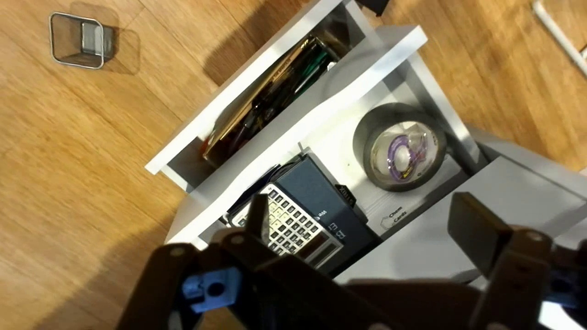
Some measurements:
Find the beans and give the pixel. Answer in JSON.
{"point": null}
